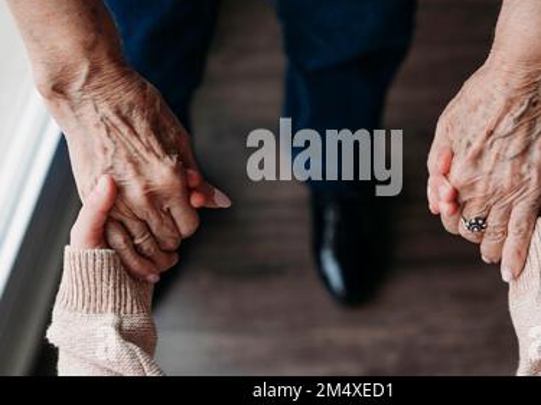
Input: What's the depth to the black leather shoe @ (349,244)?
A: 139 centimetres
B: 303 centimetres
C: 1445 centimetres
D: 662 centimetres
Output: A: 139 centimetres
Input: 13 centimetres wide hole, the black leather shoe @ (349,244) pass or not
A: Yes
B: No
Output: A: Yes
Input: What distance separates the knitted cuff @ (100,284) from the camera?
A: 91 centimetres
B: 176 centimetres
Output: A: 91 centimetres
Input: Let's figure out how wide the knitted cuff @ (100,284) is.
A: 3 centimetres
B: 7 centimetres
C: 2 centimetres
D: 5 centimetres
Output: B: 7 centimetres
